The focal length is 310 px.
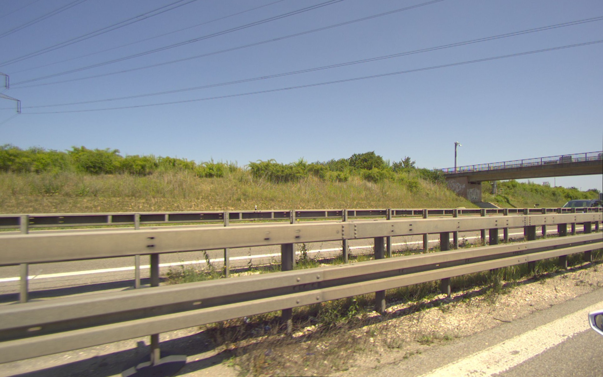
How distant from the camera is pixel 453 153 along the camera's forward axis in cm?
6516

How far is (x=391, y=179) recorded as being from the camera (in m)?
47.2

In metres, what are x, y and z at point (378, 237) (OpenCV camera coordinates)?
(0.89, 0.53, 3.71)

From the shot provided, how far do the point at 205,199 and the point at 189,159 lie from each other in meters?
7.68

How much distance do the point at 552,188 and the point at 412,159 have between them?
37540mm

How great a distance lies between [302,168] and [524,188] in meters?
60.4

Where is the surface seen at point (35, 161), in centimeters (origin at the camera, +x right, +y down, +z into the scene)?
(-2128, -228, 2453)

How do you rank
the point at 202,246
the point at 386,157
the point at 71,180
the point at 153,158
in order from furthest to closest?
1. the point at 386,157
2. the point at 153,158
3. the point at 71,180
4. the point at 202,246

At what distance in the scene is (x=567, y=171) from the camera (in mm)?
41186

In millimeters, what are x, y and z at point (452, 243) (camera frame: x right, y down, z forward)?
(4205, 1430, 8759)

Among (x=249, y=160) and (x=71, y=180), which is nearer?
(x=71, y=180)

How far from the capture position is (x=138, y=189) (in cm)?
2597

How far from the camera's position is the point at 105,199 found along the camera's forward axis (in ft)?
78.9

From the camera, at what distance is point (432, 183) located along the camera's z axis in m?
52.8

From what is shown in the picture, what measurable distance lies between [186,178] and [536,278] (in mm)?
29367

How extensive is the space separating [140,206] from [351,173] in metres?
27.7

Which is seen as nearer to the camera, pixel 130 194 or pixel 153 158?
pixel 130 194

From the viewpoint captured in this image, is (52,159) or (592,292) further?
(52,159)

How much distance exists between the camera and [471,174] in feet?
172

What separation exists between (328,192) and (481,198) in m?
35.0

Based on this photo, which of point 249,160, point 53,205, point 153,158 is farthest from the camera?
point 249,160

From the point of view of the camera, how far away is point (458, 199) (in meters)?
48.9

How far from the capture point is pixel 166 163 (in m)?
30.5
